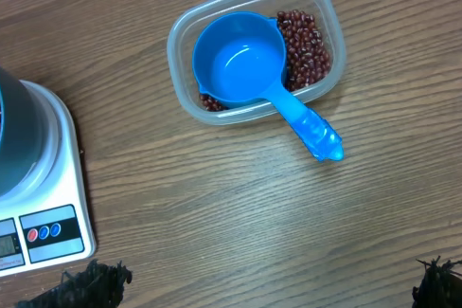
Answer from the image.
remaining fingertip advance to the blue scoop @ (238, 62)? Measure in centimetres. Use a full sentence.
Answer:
Measured along the approach axis, the fingertips are short of the blue scoop @ (238, 62) by 26.5 centimetres.
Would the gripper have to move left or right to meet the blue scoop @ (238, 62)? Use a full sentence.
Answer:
Horizontally, the blue scoop @ (238, 62) is offset from the gripper to the left.
